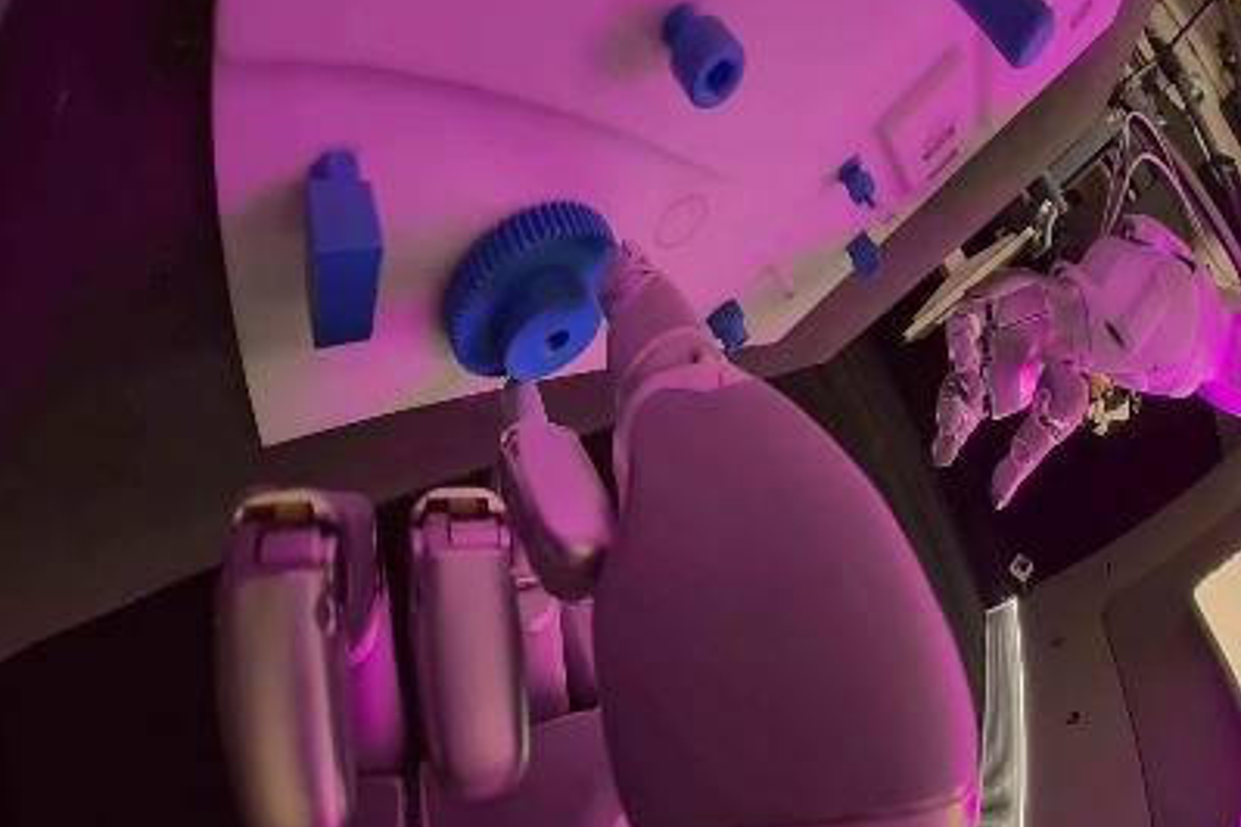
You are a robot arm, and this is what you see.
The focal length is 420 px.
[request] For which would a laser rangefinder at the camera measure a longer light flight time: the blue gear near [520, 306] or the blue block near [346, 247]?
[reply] the blue gear
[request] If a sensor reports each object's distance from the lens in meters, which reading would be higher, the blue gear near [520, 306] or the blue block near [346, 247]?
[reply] the blue gear
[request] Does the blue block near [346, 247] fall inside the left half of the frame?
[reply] yes
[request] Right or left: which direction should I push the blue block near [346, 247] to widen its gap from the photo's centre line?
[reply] left
